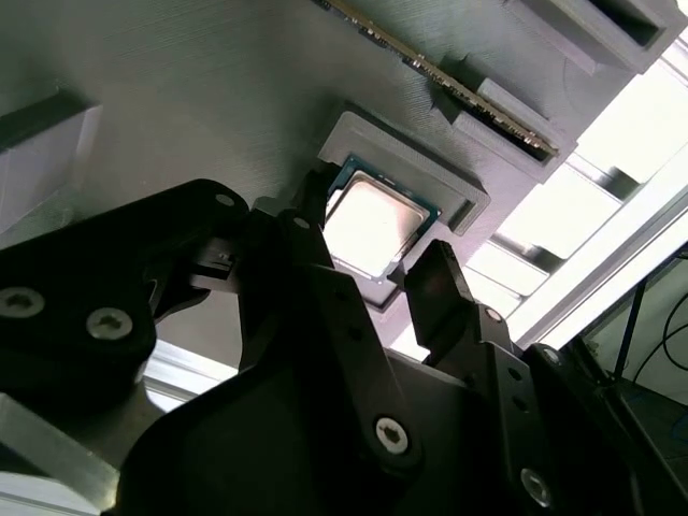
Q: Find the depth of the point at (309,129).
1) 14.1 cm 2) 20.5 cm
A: 1
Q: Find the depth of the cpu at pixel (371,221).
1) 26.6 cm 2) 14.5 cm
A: 2
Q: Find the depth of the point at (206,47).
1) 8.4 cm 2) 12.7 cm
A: 2
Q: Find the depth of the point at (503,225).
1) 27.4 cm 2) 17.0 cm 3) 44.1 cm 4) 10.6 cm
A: 2
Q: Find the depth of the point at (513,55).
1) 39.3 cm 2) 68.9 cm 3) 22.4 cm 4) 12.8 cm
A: 4
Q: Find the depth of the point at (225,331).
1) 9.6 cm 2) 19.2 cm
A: 2
